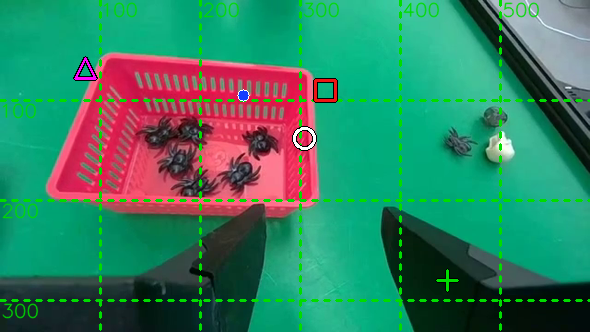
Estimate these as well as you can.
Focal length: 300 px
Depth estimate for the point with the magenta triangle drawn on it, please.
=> roughly 27.6 centimetres
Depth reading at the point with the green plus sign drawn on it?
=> roughly 6.6 centimetres
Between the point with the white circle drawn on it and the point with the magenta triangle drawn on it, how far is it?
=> roughly 22.5 centimetres
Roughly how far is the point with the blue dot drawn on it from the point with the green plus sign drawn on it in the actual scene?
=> roughly 21.0 centimetres
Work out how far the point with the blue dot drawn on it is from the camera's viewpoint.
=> roughly 24.2 centimetres
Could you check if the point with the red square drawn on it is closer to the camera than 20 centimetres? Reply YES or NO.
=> NO
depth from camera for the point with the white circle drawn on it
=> roughly 21.3 centimetres
